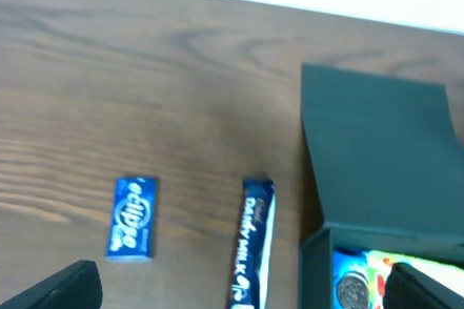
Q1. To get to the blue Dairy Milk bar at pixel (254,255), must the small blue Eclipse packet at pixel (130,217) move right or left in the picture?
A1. right

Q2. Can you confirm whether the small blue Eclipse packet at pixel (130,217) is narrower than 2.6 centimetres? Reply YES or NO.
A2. NO

